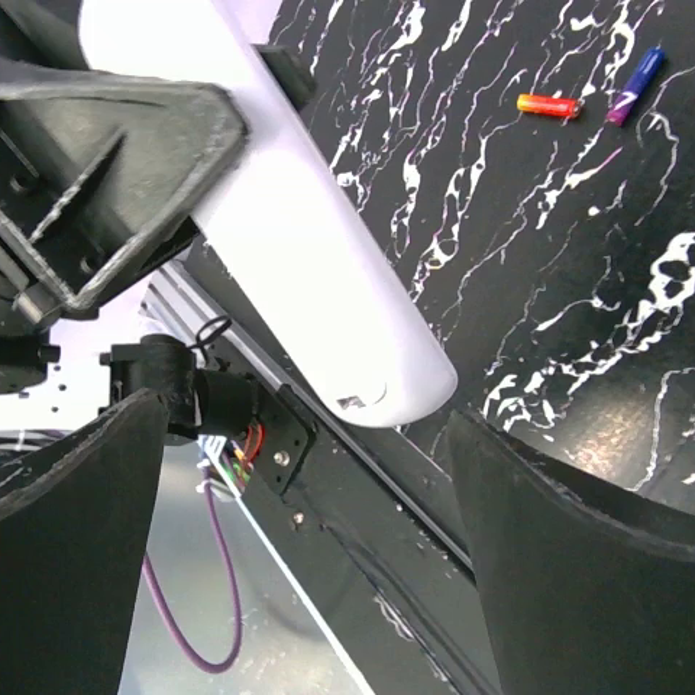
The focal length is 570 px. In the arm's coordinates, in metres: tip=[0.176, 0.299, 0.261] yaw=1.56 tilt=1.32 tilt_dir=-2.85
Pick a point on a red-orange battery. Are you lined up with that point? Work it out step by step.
Red-orange battery: pixel (549, 106)
Where the gripper would land if lowered straight down: (371, 437)
Gap right in the picture ≈ -0.013 m (measured parallel to the ground, though from here the point appears right of the landing spot)
Gap up in the picture ≈ 0.239 m
Picture right, in the arm's axes = (cos(yaw), sin(yaw)) = (cos(1.56), sin(1.56)) = (0.011, 1.000)
Picture up, in the arm's axes = (-sin(yaw), cos(yaw)) = (-1.000, 0.011)
Move = gap right × picture right + gap up × picture up = -0.013 × (0.011, 1.000) + 0.239 × (-1.000, 0.011) = (-0.239, -0.010) m
Target = tip + move = (0.176, 0.299) + (-0.239, -0.010) = (-0.063, 0.289) m
Distance to move = √((-0.239)² + (-0.010)²) = 0.239 m
Lined up (within 0.02 m)? 0.239 ≥ 0.02, so no
